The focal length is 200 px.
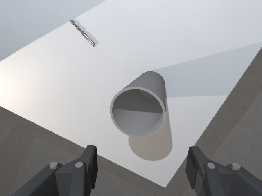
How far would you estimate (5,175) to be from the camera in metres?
1.625

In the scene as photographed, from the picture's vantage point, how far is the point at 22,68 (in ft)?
1.288

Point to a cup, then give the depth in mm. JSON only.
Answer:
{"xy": [140, 106], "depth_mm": 315}

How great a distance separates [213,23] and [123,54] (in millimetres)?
144

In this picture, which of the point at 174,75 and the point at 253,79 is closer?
the point at 174,75

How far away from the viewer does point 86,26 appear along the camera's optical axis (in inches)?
13.03

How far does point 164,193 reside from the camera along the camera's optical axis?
1.298m

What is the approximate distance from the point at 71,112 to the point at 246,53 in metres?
0.322

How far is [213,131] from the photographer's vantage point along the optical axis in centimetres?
106.0

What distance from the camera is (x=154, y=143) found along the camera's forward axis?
38.4cm

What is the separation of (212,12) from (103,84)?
20.6 cm

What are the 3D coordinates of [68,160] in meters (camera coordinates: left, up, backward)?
(0.436, -0.436, -1.395)

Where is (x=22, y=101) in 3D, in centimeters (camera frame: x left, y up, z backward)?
(22.9, -0.8, -42.4)

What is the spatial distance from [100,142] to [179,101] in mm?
184

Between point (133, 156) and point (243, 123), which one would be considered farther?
point (243, 123)

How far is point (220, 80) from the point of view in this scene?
0.313 m

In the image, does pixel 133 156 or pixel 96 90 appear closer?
pixel 96 90

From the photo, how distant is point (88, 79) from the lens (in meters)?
0.366
